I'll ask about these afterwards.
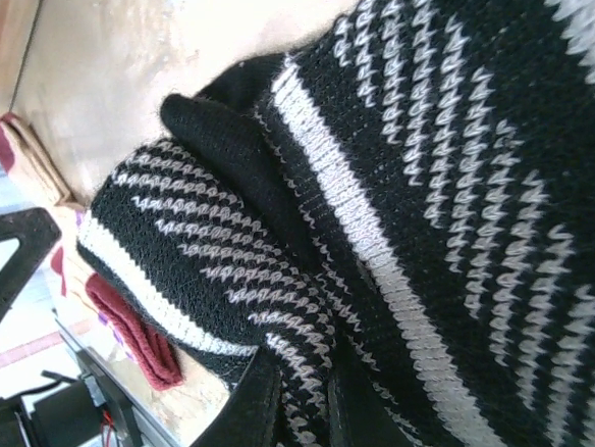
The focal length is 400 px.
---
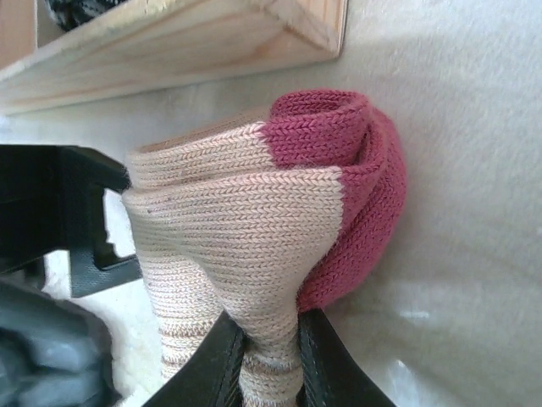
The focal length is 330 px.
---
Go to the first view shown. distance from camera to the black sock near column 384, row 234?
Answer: around 76mm
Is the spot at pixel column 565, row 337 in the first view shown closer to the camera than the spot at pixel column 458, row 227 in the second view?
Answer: yes
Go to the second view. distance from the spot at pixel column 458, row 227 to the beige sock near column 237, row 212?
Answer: around 56mm
